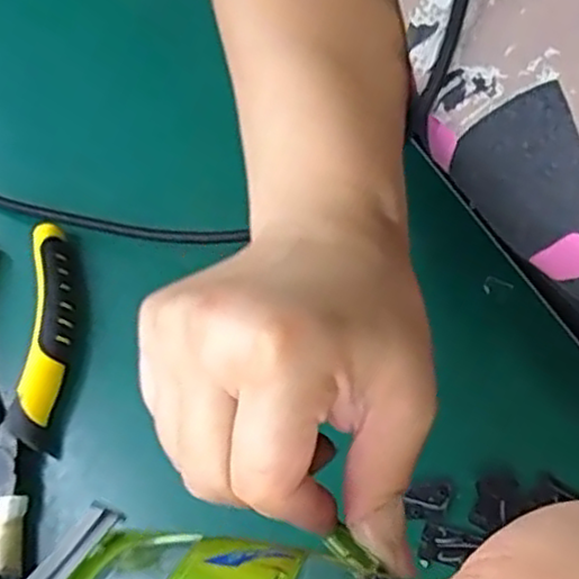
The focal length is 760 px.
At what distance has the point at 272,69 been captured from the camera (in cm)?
29.1

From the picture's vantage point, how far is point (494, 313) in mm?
358

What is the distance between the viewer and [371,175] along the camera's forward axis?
26.3 centimetres

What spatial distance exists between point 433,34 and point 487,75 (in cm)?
2.5

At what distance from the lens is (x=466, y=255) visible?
1.199 ft

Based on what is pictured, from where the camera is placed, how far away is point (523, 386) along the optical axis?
34.2 centimetres

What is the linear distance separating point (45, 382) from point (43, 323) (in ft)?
0.092

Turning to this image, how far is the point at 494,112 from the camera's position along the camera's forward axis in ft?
0.893

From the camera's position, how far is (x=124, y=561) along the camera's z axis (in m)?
0.221

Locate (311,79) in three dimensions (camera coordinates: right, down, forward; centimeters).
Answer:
(1.0, -7.1, 27.8)

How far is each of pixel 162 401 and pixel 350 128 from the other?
4.45 inches

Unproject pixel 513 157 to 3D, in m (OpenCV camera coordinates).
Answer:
(0.082, -0.047, 0.275)

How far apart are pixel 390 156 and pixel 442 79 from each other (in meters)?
0.035

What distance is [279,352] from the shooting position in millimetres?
197

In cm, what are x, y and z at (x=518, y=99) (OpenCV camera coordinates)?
(8.0, -6.4, 26.2)

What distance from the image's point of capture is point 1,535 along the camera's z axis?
33.8 cm
